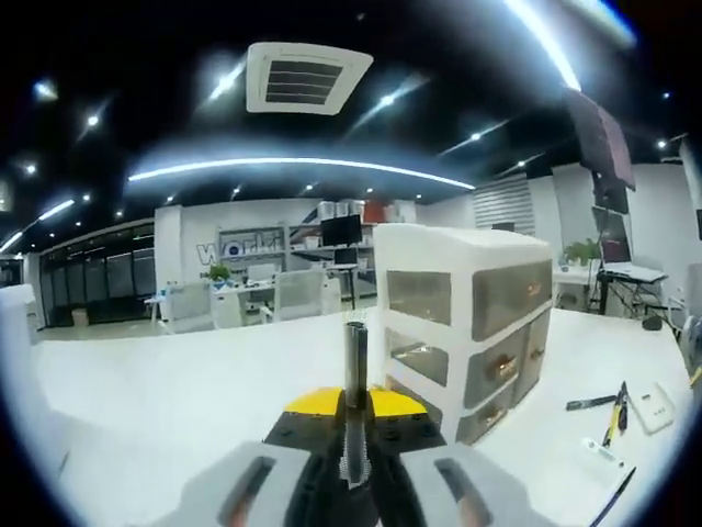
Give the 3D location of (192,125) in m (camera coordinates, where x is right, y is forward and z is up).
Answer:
(-1.965, 1.794, 1.831)

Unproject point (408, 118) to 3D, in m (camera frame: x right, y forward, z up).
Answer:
(0.694, 2.469, 2.111)

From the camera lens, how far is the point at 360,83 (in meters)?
1.784

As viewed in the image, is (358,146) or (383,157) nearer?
(358,146)

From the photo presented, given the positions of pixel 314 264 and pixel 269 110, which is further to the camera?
pixel 314 264

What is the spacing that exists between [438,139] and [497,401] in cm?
381.3

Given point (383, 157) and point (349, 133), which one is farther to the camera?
point (383, 157)

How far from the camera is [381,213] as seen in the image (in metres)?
5.465

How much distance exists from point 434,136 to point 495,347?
3685 mm

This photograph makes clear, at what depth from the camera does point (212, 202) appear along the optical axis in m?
4.269

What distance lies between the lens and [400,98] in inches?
80.54

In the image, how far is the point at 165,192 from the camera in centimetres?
322.4

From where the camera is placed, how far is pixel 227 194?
4247 millimetres

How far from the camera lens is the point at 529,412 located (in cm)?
21.1

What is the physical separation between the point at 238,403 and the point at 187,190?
494.3cm

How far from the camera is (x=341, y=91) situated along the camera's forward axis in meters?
1.546

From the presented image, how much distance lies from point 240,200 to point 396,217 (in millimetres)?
3795
